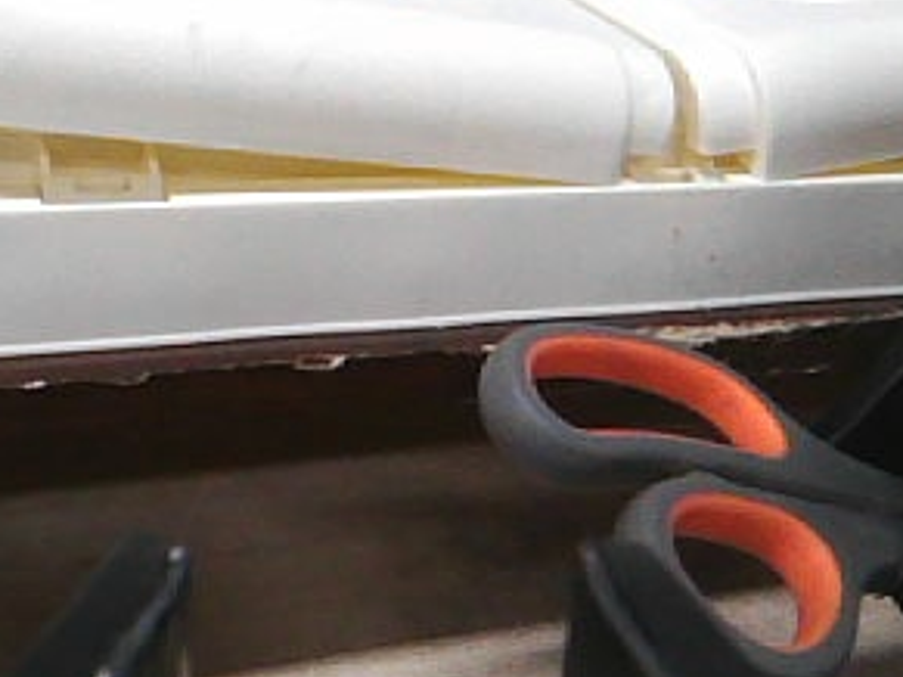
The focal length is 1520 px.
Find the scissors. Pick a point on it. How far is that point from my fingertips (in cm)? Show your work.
Where the fingertips would meet: at (383, 646), depth ≈ 11.6 cm
Scissors: at (755, 489), depth ≈ 26.8 cm
Ahead = object depth - fingertip depth = 26.8 - 11.6 = 15.2 cm
Right of the fingertips ≈ 6.4 cm
Down from the fingertips ≈ 1.5 cm
Straight-line distance = sqrt(ahead^2 + right^2 + down^2) = sqrt(15.2^2 + 6.4^2 + 1.5^2) = 16.6 cm
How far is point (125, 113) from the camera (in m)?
0.257
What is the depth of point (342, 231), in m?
0.280
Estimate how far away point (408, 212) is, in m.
0.284
